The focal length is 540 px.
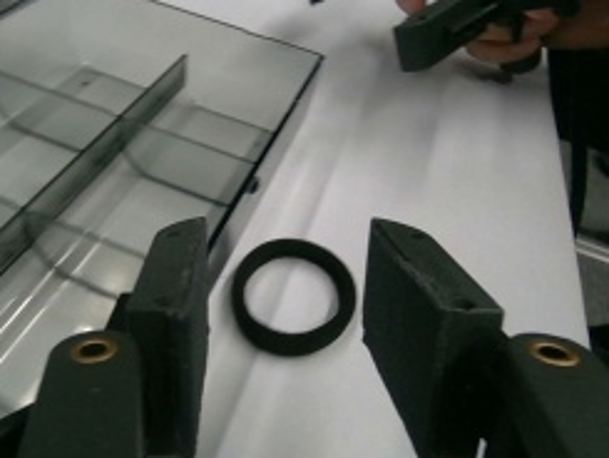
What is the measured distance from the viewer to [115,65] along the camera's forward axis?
0.255 metres

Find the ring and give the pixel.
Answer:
(292,297)

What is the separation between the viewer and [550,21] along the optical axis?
0.293m

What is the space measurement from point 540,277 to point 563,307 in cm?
1.5

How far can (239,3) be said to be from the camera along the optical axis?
13.93 inches

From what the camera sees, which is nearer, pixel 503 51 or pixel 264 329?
pixel 264 329

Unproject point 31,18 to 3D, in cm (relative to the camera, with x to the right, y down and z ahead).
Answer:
(-11.6, -8.9, 21.6)

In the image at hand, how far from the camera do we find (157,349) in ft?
0.237

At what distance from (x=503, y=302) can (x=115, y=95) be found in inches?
7.57

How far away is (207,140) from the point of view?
0.796 feet

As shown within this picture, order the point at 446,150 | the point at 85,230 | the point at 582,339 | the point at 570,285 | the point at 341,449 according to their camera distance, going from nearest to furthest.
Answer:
the point at 341,449, the point at 85,230, the point at 582,339, the point at 570,285, the point at 446,150

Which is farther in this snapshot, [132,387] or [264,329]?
[264,329]

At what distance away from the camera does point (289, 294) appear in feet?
0.621

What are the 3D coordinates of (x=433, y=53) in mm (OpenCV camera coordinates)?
(53, -73, 233)

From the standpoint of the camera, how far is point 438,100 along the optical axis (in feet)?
1.042

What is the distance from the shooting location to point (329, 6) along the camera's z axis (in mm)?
381

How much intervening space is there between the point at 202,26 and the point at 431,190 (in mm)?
126

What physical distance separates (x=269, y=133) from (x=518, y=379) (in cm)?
20.4
